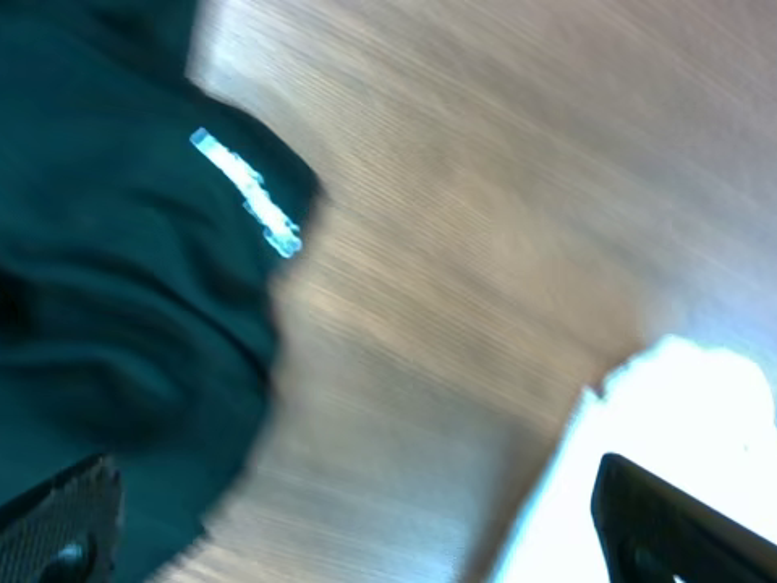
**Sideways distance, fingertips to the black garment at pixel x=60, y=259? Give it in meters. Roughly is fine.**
0.11 meters to the left

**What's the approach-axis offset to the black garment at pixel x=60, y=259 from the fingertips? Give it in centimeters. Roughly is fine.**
approx. 10 centimeters

